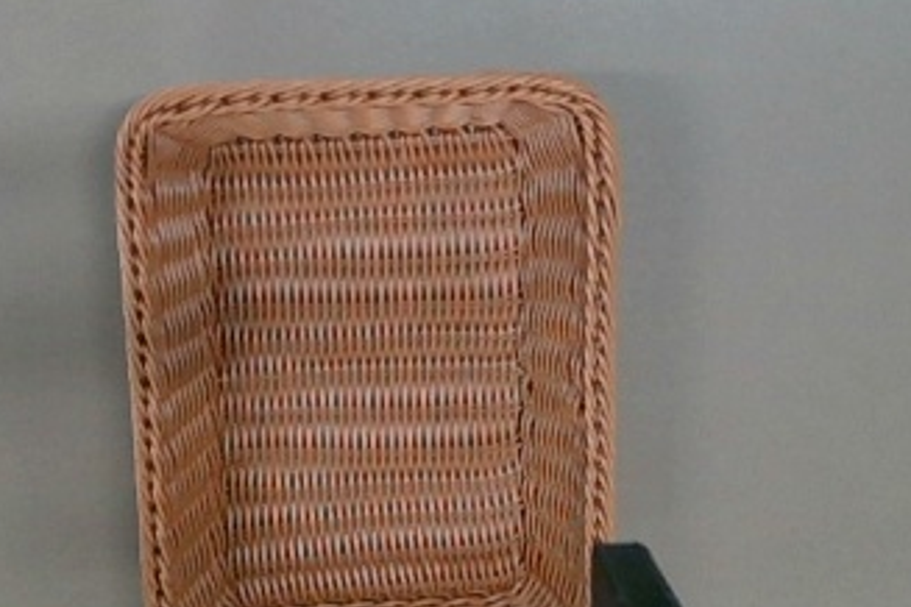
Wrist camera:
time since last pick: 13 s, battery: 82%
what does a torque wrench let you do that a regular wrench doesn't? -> it lets you tighten a bolt to a specific torque so it isn't too loose or too tight.
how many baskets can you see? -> just one
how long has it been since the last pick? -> 13 s
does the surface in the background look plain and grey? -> yes, it does
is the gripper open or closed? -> can't tell, too little of it shows
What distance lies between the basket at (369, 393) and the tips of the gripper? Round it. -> approximately 44 centimetres
